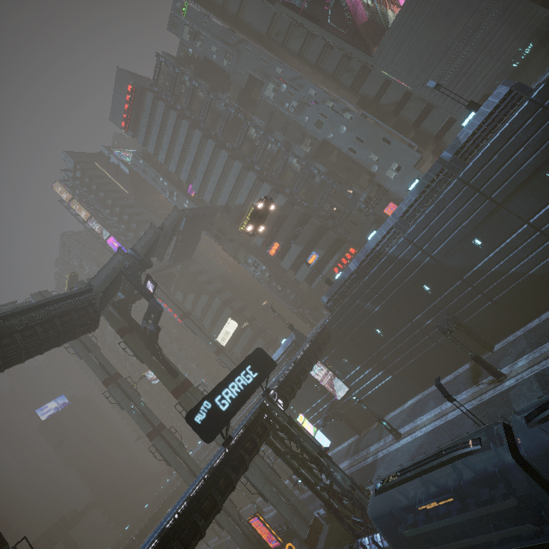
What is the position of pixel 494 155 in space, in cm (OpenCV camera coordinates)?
(1644, -888, 2052)

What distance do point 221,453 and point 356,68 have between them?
43.4m

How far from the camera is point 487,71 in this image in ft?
89.0

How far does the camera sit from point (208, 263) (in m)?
62.2

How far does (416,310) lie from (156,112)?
165 feet

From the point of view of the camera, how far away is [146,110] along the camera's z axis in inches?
1886

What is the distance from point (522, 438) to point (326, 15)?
63.8 metres

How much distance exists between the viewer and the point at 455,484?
12.8 meters

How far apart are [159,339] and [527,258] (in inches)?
3007

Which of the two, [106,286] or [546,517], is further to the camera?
[106,286]

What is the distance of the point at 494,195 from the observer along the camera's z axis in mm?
21016

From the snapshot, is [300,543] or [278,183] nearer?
[300,543]

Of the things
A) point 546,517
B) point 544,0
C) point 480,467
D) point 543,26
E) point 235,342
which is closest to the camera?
point 546,517

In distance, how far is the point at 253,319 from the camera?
56.7m

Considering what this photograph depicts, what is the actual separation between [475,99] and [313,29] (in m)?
20.4

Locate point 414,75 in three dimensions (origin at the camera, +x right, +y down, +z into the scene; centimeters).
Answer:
(1530, -2175, 2994)

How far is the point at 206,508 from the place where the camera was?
1458 cm

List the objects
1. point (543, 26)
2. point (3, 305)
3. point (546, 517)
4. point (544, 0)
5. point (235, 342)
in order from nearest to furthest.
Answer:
point (546, 517)
point (543, 26)
point (544, 0)
point (3, 305)
point (235, 342)

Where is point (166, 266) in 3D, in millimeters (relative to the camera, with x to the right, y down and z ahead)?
(-19671, -1489, 50156)

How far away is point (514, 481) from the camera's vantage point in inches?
428

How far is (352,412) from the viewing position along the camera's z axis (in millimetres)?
33281

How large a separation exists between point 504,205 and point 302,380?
21.4 meters

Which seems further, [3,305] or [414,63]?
[3,305]
